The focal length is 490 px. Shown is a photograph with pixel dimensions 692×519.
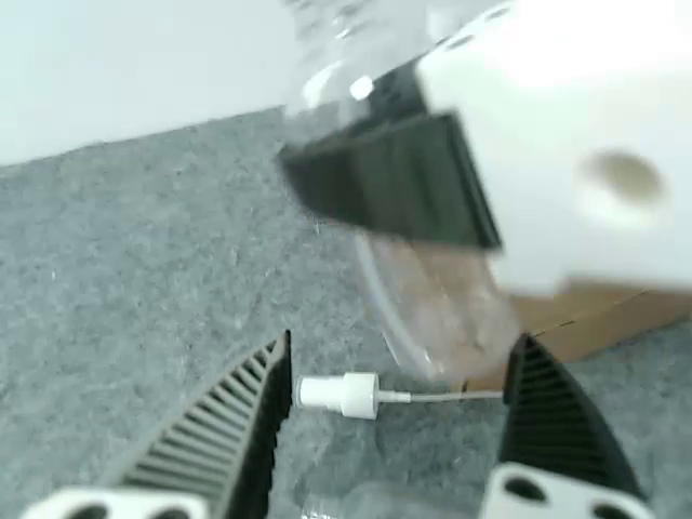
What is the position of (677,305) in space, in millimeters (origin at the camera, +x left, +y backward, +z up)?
(-169, -249, -21)

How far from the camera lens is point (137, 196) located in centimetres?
34.4

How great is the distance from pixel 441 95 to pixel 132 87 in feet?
1.207

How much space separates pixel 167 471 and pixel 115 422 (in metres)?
0.194

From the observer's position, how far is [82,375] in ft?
0.866

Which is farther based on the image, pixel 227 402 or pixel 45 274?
pixel 45 274

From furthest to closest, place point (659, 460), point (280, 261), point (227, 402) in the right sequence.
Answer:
point (280, 261)
point (659, 460)
point (227, 402)

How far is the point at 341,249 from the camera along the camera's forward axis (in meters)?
0.298

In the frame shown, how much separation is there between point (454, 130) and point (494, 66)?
0.044 ft

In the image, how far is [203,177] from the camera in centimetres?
34.8

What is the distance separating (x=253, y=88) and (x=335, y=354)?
10.13 inches

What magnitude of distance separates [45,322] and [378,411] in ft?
0.662

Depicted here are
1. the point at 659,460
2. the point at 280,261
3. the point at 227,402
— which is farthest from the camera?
the point at 280,261

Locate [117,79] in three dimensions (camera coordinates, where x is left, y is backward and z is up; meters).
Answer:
(0.177, -0.381, 0.143)

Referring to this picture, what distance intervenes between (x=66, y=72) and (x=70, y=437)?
0.890 feet

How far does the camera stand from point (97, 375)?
263 millimetres

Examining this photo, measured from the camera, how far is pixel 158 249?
0.312 metres

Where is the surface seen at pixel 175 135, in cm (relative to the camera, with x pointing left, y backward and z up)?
(13.1, -38.0, 10.0)

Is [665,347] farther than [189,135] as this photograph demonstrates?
No

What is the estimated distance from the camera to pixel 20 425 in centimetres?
25.1

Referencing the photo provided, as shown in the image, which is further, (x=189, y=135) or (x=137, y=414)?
(x=189, y=135)

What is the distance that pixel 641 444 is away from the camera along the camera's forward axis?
21.9cm

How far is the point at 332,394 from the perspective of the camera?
23.1 cm
